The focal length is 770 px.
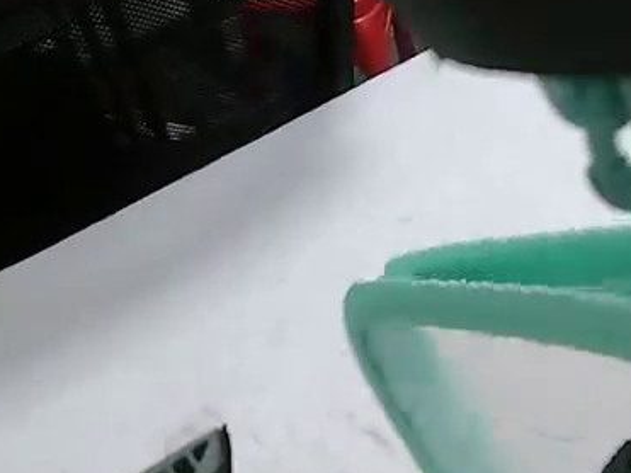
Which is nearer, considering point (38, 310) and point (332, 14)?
point (38, 310)

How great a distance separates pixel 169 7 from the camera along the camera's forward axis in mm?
550

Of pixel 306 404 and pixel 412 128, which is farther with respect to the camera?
pixel 412 128

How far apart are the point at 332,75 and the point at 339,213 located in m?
0.25

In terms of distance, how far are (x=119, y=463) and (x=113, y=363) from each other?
7.0 centimetres

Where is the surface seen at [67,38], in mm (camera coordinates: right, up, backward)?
(-166, 132, -522)

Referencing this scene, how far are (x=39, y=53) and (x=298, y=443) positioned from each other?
32.5 centimetres

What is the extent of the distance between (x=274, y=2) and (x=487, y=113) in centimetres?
20.2

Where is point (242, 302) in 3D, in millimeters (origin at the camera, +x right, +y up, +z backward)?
(-43, -38, -450)

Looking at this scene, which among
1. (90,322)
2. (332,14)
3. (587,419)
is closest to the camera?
(587,419)

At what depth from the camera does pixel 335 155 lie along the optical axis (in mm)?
533

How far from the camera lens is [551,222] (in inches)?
17.59

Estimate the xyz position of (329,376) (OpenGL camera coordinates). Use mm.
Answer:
(7, -73, -396)

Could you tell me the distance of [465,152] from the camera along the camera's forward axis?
507 mm

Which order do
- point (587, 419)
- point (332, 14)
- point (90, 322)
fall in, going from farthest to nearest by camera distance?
1. point (332, 14)
2. point (90, 322)
3. point (587, 419)

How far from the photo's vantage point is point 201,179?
0.55m

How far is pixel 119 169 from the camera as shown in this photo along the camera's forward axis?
623mm

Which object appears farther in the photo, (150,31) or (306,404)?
(150,31)

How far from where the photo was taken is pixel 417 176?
499mm

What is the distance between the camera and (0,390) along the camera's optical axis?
43.9cm

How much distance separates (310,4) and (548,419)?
0.42 m

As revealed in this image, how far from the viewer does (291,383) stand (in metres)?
0.40

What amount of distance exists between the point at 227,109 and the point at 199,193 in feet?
0.45
